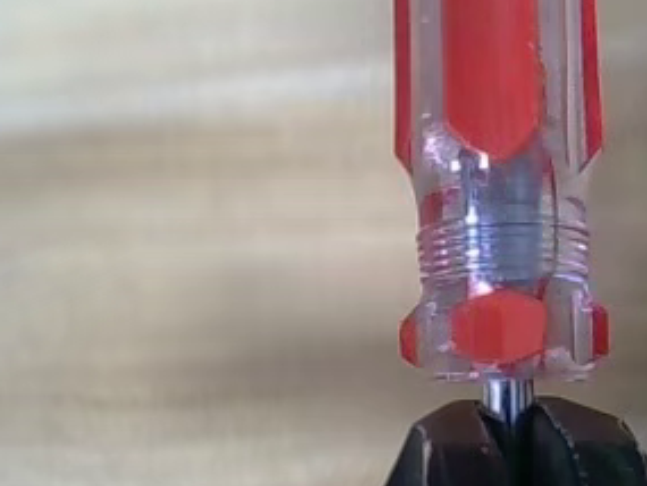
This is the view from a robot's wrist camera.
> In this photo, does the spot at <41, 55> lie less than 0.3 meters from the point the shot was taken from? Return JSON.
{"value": true}
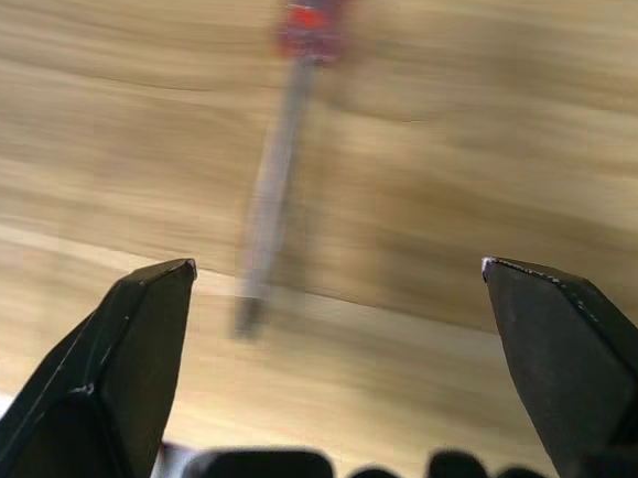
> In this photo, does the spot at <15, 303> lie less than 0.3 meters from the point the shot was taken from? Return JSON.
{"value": true}
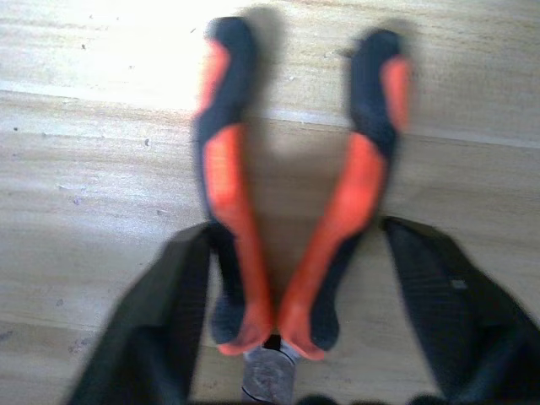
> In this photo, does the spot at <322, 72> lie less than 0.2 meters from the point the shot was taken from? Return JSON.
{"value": true}
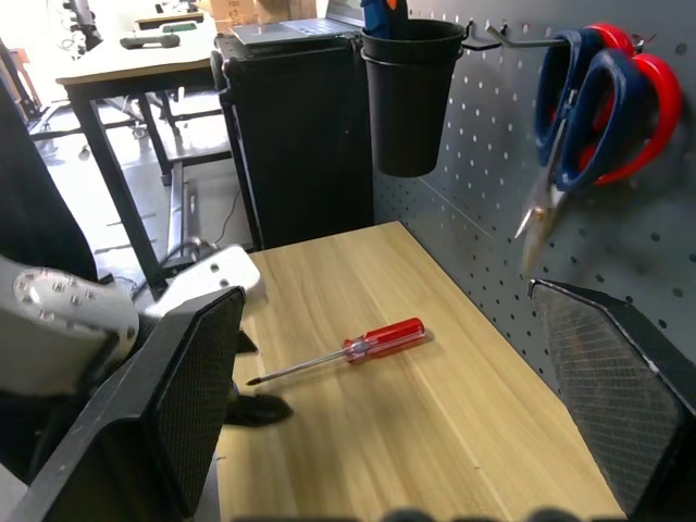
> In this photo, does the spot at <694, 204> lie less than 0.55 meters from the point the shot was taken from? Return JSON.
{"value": true}
